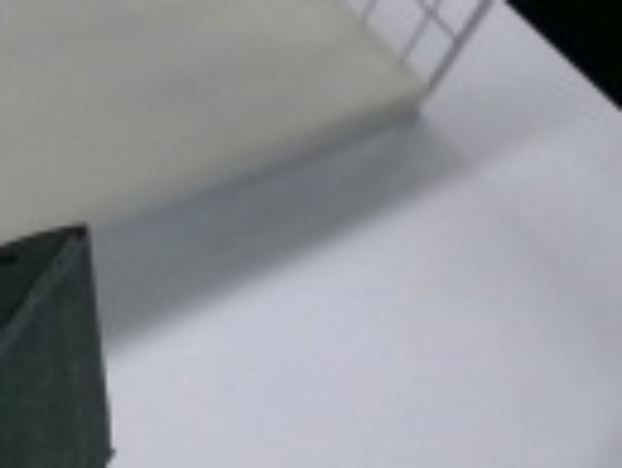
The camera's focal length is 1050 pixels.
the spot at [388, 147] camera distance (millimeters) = 432
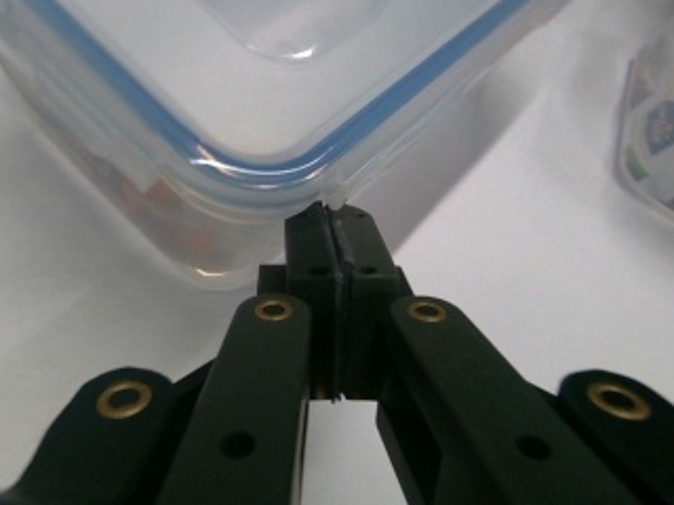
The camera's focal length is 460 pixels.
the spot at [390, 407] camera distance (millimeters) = 82
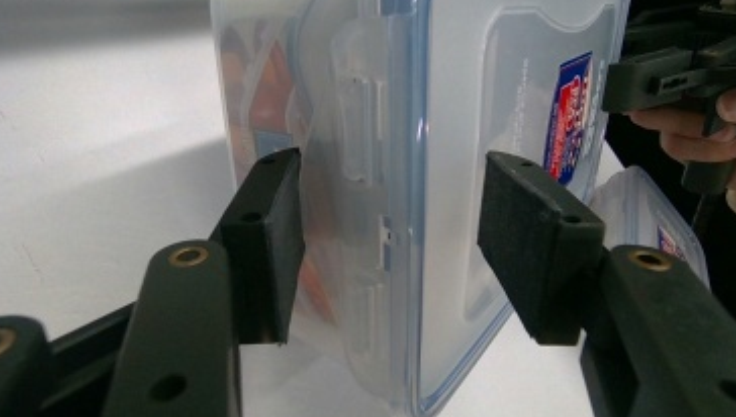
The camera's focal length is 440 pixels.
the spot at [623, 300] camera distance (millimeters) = 69
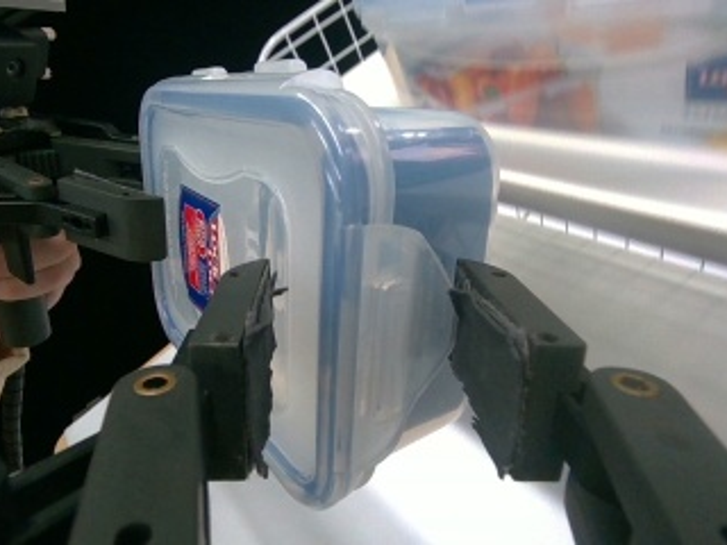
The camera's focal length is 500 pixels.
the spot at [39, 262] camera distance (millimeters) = 221
